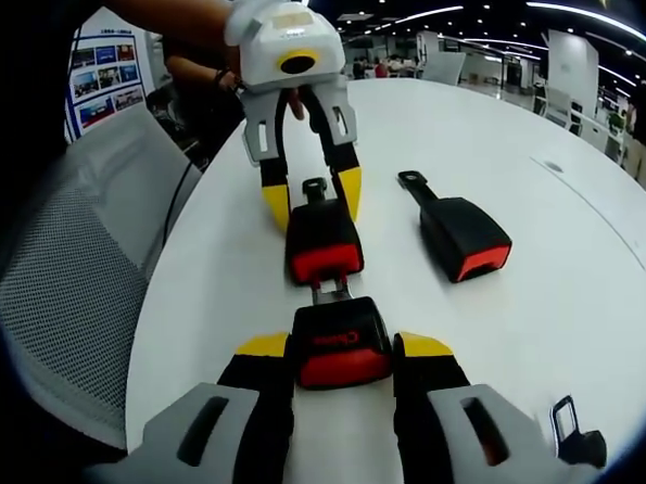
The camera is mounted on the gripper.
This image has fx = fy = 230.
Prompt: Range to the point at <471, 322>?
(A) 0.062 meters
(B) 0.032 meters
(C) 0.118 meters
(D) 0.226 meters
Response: C

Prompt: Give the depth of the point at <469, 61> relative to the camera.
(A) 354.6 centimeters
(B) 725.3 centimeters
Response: A

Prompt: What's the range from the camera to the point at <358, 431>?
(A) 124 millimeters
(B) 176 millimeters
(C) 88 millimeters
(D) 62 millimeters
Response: C

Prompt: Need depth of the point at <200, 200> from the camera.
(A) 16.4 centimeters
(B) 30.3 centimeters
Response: B

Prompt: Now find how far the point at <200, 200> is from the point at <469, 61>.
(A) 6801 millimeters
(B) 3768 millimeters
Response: A

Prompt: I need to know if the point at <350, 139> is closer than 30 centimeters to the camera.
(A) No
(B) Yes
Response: B

